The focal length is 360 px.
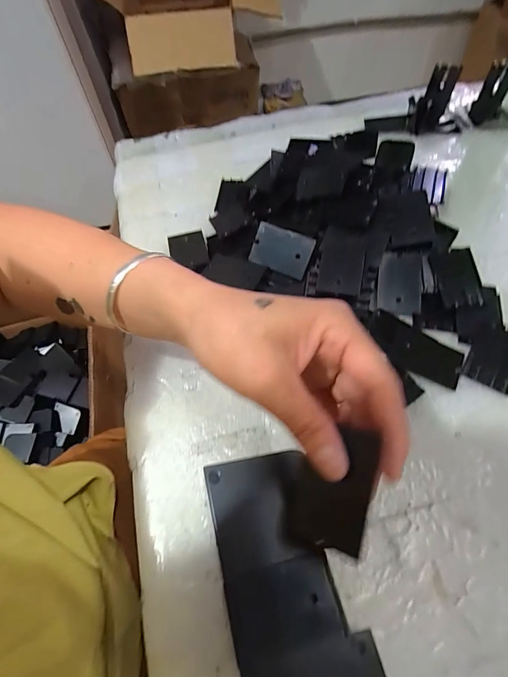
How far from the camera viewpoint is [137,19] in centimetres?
100.0

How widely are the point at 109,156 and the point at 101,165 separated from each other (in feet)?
0.204

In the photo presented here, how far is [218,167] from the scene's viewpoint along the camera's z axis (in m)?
0.433

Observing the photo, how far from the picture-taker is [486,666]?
0.197m

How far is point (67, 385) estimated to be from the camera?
921 millimetres

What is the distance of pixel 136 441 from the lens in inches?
10.63

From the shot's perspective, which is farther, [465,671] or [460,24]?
[460,24]

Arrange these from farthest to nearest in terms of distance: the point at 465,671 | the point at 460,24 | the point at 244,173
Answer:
the point at 460,24 > the point at 244,173 > the point at 465,671

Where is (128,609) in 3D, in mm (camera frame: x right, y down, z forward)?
(-107, 229, 306)

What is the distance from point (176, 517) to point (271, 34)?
160.6 centimetres

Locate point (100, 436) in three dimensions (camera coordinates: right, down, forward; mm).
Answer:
(-204, 130, 480)

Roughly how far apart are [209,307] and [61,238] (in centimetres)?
13.2

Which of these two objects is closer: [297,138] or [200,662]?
[200,662]

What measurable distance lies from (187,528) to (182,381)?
0.351 ft

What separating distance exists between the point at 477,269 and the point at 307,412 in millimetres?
246

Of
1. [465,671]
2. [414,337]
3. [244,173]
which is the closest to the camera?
[465,671]

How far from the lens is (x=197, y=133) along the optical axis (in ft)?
1.583

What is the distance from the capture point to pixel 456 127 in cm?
45.2

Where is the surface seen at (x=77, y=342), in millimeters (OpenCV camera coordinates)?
(-491, 11, 1002)

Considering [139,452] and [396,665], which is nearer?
[396,665]

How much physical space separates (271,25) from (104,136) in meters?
0.687

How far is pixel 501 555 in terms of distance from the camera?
8.70 inches

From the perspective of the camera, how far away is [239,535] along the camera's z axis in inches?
8.48
